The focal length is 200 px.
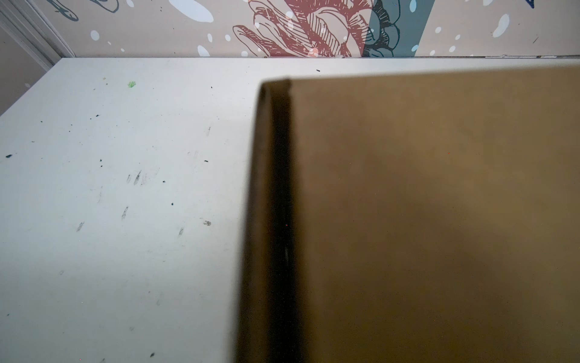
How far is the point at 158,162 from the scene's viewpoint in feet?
0.754

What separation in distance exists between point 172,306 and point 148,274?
3.5 centimetres

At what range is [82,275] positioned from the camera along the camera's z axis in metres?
0.172

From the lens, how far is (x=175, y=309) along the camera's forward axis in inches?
6.21

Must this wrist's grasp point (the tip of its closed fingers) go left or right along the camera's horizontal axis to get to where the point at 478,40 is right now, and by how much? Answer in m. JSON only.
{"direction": "right", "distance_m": 0.305}

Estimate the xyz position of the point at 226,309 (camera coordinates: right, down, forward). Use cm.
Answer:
(-4.8, 9.5, 15.7)

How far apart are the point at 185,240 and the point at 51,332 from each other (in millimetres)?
105

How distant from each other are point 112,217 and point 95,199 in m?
0.033

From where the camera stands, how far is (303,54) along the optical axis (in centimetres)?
35.9

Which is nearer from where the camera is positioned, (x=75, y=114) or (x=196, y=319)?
(x=196, y=319)

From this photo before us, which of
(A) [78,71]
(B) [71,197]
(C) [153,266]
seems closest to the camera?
(C) [153,266]

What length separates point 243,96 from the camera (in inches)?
11.07

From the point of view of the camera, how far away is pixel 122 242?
0.185m

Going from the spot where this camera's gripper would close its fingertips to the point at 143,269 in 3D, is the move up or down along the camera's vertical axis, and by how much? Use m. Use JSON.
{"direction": "down", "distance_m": 0.023}

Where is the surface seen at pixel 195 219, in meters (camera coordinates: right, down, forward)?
(-0.089, 0.038, 0.194)

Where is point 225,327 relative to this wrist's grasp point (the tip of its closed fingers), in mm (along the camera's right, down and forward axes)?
(-46, 53, 57)

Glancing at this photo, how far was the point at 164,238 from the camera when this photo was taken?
0.610 ft

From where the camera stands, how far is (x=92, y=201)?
0.208m

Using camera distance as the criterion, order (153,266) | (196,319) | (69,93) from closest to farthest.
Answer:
(196,319), (153,266), (69,93)

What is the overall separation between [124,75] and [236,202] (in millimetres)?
286

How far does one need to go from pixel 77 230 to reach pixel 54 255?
0.023m

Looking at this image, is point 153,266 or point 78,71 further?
point 78,71

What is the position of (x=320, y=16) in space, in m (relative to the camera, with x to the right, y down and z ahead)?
(0.049, -0.233, 0.317)

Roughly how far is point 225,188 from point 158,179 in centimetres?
7.5

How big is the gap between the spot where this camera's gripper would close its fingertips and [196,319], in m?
0.104

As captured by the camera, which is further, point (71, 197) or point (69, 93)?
point (69, 93)

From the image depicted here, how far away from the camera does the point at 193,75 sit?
30.8 cm
